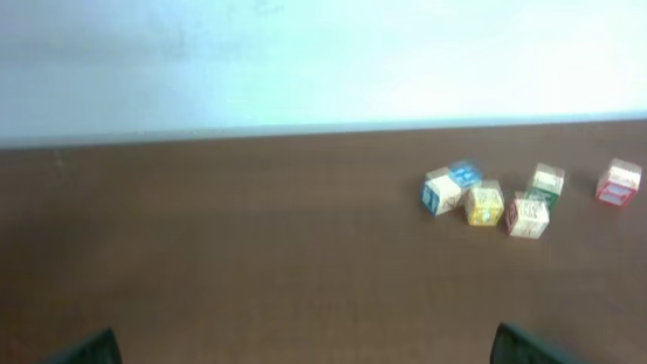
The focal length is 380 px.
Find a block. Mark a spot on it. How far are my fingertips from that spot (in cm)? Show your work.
Where the fingertips would meet: at (305, 346), depth ≈ 9.5 cm
Block: at (618, 185), depth ≈ 42.9 cm
Ahead = object depth - fingertip depth = 42.9 - 9.5 = 33.4 cm
Right of the fingertips ≈ 35.4 cm
Down from the fingertips ≈ -6.3 cm
Distance = √(ahead² + right² + down²) = √(33.4² + 35.4² + (-6.3)²) = 49.1 cm
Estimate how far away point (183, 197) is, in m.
0.47
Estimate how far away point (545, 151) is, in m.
0.51
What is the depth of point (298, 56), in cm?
48.3
